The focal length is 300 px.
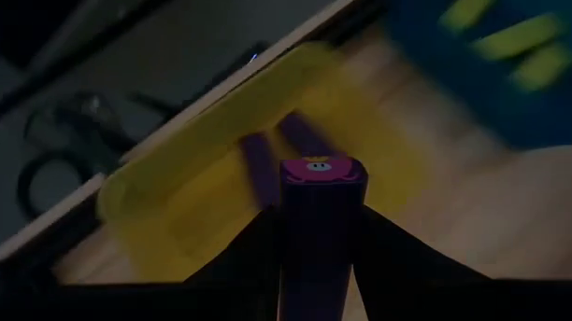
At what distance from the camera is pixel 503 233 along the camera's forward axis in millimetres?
233

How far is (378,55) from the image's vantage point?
276 mm

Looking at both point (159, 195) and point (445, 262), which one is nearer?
point (445, 262)

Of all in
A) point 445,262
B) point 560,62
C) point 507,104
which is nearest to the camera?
point 445,262

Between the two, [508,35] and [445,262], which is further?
[508,35]

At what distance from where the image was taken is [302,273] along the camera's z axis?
9.1 cm

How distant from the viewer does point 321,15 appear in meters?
0.272

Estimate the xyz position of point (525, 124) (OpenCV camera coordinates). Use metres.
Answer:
(0.174, -0.026, 0.217)

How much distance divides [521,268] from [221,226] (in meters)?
0.237

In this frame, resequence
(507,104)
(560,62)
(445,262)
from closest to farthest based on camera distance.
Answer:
(445,262)
(507,104)
(560,62)

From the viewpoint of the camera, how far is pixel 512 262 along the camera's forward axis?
228 millimetres

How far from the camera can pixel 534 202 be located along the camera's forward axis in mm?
237

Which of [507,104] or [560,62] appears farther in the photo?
[560,62]

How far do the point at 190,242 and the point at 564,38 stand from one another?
1.189 feet

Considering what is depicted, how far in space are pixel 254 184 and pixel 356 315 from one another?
12.7 centimetres

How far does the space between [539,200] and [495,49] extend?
0.129 metres

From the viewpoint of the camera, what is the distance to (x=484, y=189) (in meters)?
0.242

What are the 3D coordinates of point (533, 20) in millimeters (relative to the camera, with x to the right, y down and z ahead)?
(211, -120, 256)

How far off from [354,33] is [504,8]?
0.461ft

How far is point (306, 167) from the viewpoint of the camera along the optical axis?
0.286 feet

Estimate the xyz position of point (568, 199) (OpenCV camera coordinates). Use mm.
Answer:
(225, 31, 236)

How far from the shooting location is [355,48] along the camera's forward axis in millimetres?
279

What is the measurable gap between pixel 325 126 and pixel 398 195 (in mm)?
84
